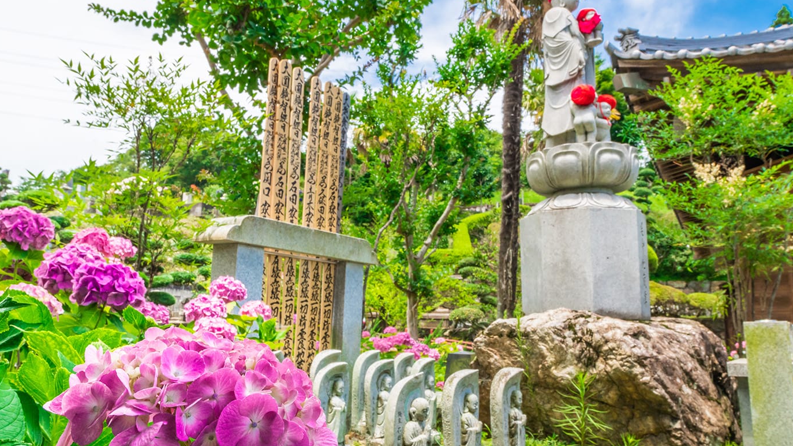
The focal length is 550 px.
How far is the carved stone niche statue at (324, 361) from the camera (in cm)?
399.0
